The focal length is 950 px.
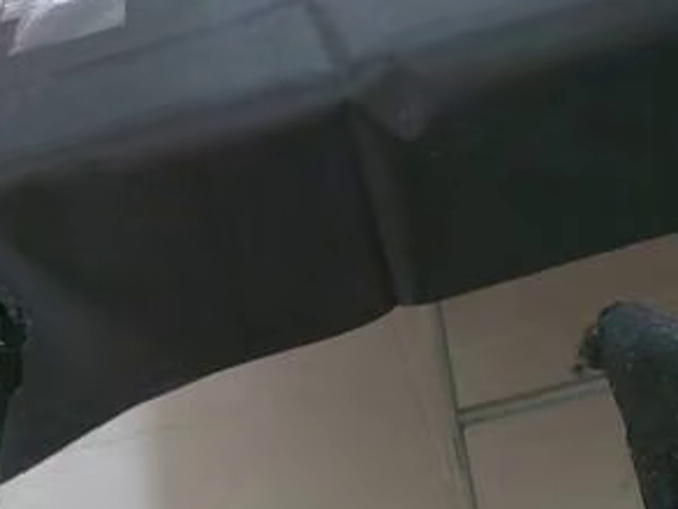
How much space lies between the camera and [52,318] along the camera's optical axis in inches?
14.84

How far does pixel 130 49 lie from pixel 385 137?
12.6cm

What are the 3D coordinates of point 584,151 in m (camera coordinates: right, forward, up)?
(0.092, 0.367, 0.039)

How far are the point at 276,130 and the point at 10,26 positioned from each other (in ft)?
0.602

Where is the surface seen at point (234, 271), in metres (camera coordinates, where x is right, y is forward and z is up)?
(-0.042, 0.381, -0.007)

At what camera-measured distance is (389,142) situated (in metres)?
0.357

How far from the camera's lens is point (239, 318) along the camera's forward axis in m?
0.394

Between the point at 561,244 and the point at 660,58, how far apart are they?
0.082 metres

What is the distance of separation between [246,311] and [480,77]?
0.133 m

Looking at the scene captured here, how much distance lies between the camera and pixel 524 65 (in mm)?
347

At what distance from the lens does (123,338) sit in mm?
389

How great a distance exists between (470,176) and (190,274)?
0.116 m

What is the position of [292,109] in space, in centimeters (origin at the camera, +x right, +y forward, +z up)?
(-1.7, 35.0, 5.3)

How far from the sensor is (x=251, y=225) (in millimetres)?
370

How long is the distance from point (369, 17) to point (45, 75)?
0.142 metres

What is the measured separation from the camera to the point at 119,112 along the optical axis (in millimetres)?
363

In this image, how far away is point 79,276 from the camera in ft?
1.216

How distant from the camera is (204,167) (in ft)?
1.164
